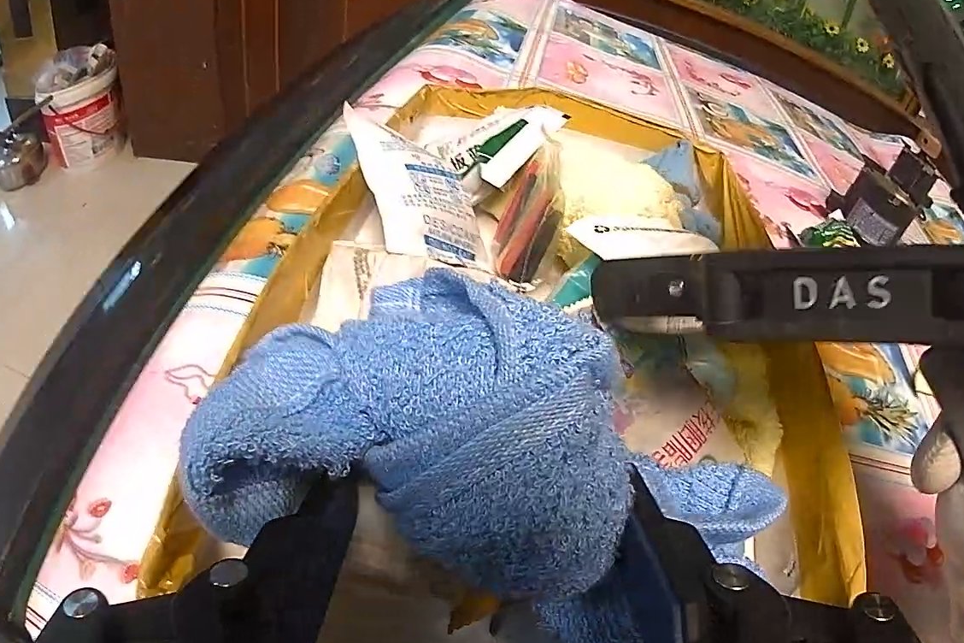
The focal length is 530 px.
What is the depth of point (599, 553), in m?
0.089
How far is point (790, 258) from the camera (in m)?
0.093
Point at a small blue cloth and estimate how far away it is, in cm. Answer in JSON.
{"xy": [472, 400], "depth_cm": 9.3}
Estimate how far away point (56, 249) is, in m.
1.153
